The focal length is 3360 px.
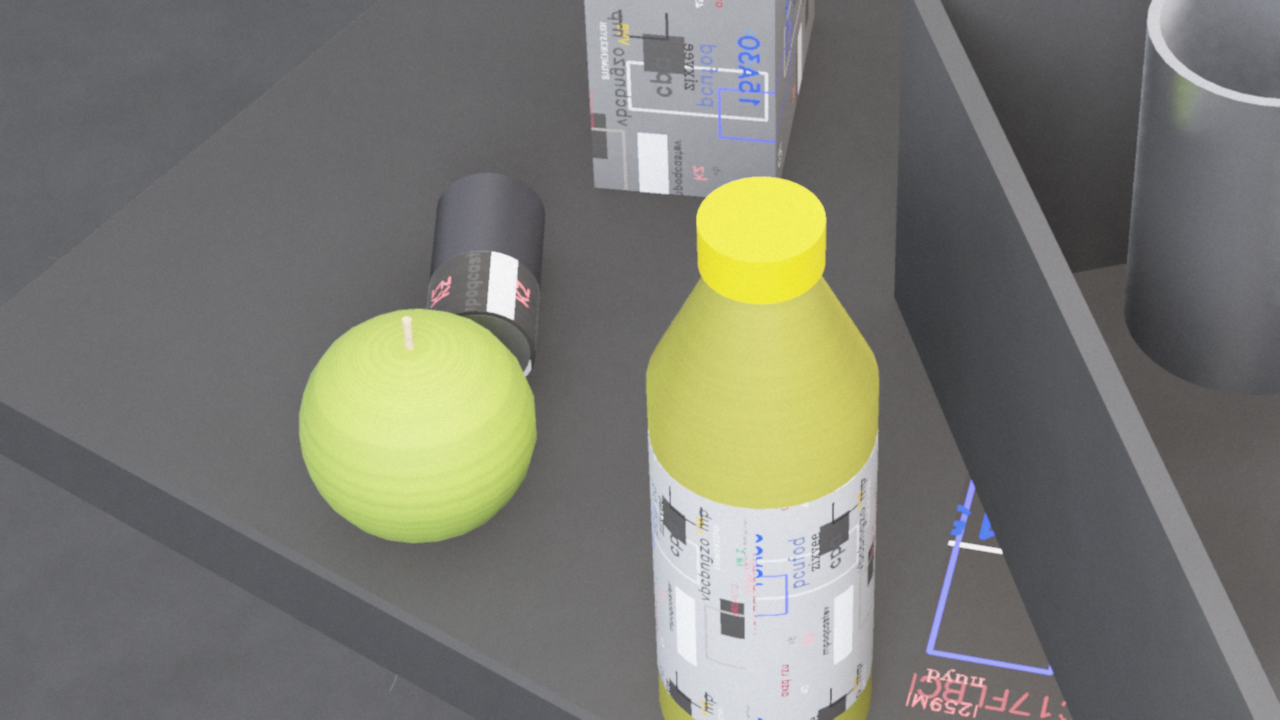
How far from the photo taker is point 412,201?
1.05m

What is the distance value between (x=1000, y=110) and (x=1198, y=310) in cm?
11.0

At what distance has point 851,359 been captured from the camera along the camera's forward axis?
0.81m

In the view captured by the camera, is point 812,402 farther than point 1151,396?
No

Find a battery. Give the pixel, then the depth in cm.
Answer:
(490, 259), 98.0 cm

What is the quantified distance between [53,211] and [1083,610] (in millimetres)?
1521

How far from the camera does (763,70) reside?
1007mm

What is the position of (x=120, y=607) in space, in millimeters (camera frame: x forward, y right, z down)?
(2020, -312, 149)

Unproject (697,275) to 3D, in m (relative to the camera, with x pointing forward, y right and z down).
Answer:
(1.021, 0.017, -0.026)

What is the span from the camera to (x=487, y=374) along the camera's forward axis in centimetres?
91.4

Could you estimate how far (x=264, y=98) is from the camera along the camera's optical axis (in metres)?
1.09

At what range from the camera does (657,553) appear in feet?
2.79

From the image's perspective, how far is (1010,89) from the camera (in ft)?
3.13

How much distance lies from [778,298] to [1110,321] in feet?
0.79

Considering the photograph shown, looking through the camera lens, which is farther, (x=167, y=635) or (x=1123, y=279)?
(x=167, y=635)

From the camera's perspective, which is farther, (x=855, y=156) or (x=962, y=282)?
(x=855, y=156)

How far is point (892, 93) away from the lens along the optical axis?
3.544 ft

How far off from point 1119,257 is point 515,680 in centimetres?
23.6
